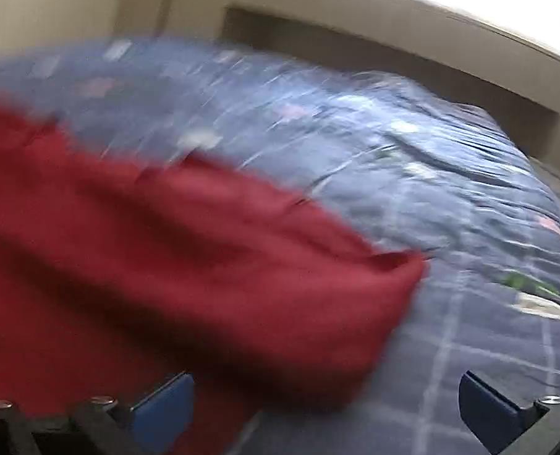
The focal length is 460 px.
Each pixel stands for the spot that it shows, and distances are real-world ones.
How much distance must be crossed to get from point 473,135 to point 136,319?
82.3 centimetres

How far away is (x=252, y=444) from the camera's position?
156 millimetres

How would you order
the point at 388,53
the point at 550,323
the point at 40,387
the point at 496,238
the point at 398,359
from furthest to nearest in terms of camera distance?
the point at 388,53
the point at 496,238
the point at 550,323
the point at 398,359
the point at 40,387

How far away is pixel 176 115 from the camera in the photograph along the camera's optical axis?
1.766ft

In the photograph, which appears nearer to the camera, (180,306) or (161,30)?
(180,306)

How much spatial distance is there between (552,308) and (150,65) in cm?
73.7

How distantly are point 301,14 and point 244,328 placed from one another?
67.02 inches

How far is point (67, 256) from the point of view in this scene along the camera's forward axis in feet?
0.69

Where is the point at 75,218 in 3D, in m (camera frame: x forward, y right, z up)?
(0.249, -0.118, 0.007)

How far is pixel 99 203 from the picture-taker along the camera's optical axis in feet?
0.87

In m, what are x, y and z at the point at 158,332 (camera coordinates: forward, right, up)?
(0.188, -0.052, -0.043)

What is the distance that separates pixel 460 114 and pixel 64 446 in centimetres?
109.7

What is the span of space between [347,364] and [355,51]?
1.79 meters

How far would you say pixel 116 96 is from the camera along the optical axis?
56.2cm

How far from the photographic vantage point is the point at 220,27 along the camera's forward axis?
5.817 ft

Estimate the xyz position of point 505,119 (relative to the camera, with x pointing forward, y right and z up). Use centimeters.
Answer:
(161.2, 86.4, 43.5)

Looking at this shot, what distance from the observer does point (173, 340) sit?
7.36 inches

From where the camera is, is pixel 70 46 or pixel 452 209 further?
pixel 70 46

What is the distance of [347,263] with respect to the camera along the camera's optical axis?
0.26 metres

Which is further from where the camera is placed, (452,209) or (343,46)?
(343,46)

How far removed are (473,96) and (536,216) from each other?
133.7cm

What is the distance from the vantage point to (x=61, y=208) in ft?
0.84

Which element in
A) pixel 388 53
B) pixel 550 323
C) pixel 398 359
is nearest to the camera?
pixel 398 359
